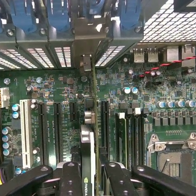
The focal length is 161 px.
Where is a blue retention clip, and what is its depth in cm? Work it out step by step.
Position in the image: (26, 16)
Edge pixels: (12, 18), (33, 13)
Size in the image = √((33 − 12)² + (18 − 13)²) = 22 px
Physical size ≈ 1.2 cm
Distance = focal length × physical size / size in the image = 161 × 1.2 / 22 = 8.8 cm
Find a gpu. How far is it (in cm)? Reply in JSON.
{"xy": [87, 141], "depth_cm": 13.3}
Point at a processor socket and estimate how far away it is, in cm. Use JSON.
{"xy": [172, 157], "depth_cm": 21.7}
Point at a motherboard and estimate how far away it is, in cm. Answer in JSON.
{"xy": [59, 87], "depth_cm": 21.2}
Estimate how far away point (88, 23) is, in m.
0.101
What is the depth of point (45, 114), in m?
0.211
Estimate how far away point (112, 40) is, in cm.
10.6
